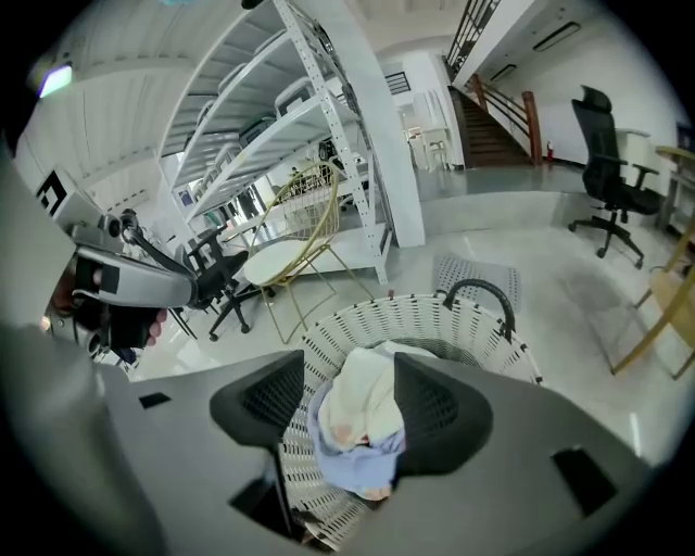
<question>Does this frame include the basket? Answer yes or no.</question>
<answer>yes</answer>
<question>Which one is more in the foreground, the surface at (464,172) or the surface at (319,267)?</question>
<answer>the surface at (319,267)</answer>
